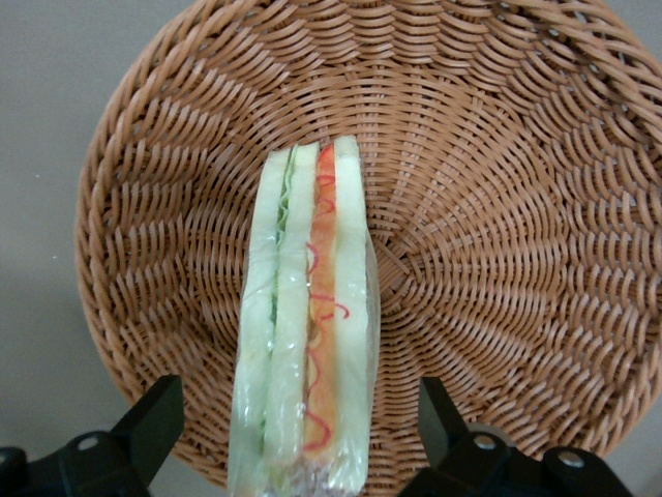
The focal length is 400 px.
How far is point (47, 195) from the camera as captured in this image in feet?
0.80

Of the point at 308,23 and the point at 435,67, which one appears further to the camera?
the point at 435,67

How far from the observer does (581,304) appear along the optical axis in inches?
8.61

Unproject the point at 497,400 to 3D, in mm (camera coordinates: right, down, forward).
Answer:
(100, 89, 244)

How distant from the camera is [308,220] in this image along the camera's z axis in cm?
16.9

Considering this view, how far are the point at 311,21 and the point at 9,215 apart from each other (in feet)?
0.72

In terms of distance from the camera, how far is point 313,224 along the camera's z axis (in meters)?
0.17

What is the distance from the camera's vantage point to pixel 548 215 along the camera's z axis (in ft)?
0.71

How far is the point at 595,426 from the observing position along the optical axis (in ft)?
0.67

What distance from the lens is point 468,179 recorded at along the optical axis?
0.21 meters

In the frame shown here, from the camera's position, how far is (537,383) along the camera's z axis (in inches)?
9.24

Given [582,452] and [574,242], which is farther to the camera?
[574,242]

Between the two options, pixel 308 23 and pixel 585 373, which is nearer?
pixel 308 23

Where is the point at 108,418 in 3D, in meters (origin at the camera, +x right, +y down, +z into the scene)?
(-0.161, 0.118, 0.285)

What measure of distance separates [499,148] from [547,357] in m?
0.12

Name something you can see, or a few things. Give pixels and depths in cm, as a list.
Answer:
- sandwich (306, 331): 14.7 cm

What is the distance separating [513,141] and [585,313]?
10.1 cm

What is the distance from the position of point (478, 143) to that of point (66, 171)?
237 mm
